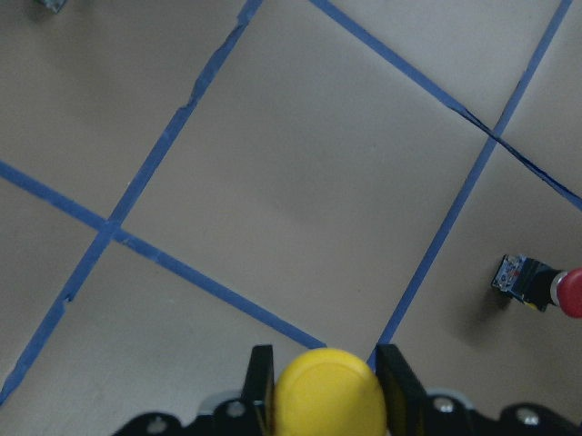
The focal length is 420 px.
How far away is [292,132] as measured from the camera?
0.34m

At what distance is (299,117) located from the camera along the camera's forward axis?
340 mm

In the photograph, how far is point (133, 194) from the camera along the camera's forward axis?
1.023 ft

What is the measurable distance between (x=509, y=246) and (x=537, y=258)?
0.03 m

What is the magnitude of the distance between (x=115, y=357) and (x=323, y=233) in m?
0.18

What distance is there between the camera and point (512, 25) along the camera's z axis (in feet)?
1.26

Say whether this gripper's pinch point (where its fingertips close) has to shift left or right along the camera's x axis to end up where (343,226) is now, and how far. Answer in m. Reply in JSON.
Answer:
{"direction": "right", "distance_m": 0.030}

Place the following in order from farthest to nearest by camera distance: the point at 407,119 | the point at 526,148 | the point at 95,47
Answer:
the point at 526,148 > the point at 407,119 > the point at 95,47

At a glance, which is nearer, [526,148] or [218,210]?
[218,210]

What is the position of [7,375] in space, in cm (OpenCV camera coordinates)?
(-20.1, 11.1, 29.6)

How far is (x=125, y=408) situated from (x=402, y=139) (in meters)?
0.31

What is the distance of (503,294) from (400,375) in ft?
1.00

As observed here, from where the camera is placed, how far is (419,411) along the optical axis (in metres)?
0.11

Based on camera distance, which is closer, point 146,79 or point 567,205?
point 146,79

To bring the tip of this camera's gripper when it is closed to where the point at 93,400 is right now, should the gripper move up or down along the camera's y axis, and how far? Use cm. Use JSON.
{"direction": "down", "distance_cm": 7.7}

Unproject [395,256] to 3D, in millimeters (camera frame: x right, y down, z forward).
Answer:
(88, 33, 364)

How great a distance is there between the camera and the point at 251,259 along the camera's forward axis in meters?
0.34

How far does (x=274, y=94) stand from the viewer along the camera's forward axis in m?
0.33

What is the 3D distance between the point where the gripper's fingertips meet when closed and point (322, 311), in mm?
191

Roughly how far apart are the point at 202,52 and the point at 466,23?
232 mm

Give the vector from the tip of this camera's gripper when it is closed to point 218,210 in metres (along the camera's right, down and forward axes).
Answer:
(-0.069, -0.064, 0.167)

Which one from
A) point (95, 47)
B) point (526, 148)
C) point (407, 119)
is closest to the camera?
point (95, 47)

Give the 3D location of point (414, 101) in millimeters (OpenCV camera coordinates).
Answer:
(104, -100, 363)

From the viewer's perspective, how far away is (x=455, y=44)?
37.0 centimetres

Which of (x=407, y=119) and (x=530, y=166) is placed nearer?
(x=407, y=119)

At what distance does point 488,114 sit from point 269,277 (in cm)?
24.4

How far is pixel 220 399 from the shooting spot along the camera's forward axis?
0.33m
